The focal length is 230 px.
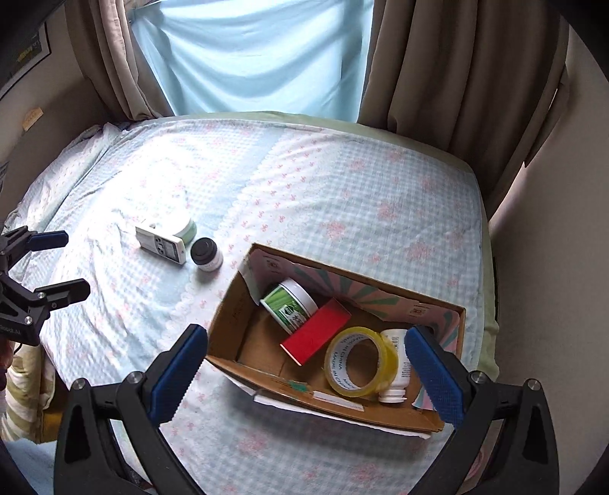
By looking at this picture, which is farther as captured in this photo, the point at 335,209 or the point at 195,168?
the point at 195,168

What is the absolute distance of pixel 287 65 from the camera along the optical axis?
0.690 m

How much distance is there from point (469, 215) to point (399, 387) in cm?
42.3

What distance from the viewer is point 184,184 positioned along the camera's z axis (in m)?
0.545

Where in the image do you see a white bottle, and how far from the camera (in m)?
(397,365), 0.272 m

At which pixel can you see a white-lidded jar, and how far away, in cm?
(188, 230), 44.2 cm

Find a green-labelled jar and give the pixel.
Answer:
[291,302]

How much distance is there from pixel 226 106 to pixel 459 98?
1.019 metres

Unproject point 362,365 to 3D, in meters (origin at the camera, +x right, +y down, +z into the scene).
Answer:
(0.089, 0.161, 0.327)

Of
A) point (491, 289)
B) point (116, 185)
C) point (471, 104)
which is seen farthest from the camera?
point (116, 185)

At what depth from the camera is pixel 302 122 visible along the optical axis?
2.078ft

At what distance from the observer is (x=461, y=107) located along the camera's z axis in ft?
1.538

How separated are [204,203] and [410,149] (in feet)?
1.839

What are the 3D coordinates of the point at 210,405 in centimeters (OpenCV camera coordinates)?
(-15.3, 23.3, 30.1)

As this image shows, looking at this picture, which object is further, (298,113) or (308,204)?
(298,113)

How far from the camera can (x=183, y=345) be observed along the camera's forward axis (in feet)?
0.291

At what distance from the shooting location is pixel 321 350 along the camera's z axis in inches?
13.53

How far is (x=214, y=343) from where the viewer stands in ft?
0.912

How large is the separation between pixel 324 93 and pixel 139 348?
103.4cm

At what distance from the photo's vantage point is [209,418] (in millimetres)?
289

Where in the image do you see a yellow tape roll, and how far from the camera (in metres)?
(357, 360), 0.331 metres

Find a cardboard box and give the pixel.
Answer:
(228, 316)

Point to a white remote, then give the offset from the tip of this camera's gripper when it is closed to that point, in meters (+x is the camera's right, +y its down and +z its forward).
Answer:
(161, 243), offset (-0.299, -0.072, 0.292)
